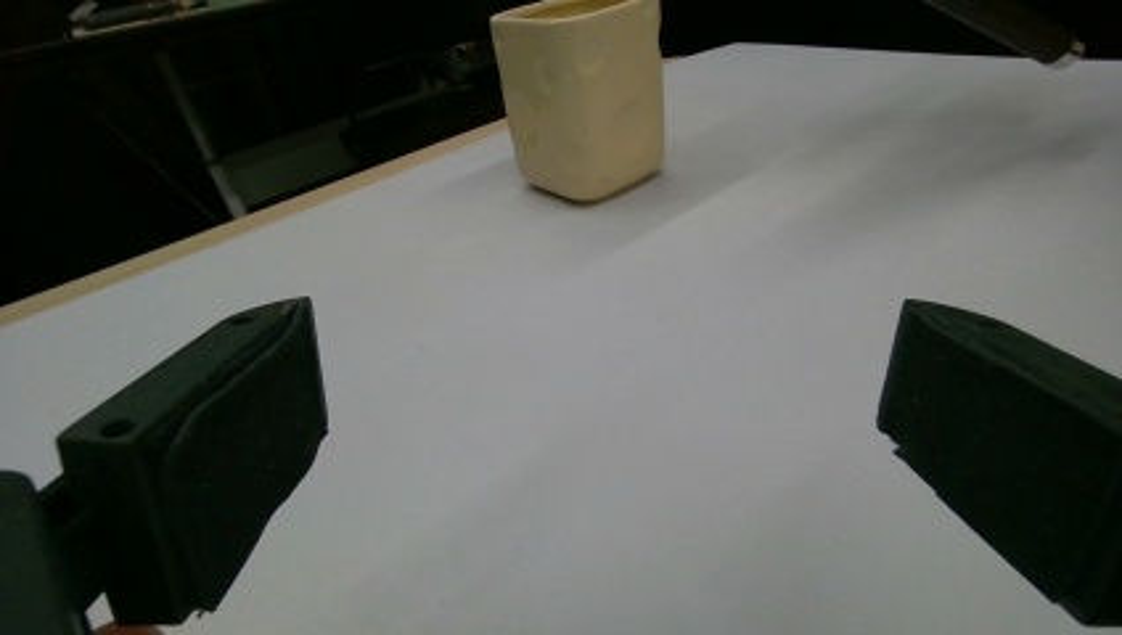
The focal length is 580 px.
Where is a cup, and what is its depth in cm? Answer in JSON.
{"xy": [578, 56], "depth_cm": 31.5}
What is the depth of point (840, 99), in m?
0.478
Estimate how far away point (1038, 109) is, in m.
0.408
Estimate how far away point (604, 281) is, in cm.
29.6
